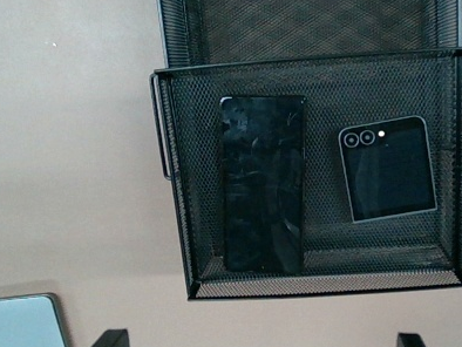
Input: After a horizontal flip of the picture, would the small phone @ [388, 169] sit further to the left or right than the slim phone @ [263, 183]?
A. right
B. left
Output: B
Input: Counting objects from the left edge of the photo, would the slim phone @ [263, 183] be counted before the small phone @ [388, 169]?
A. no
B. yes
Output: B
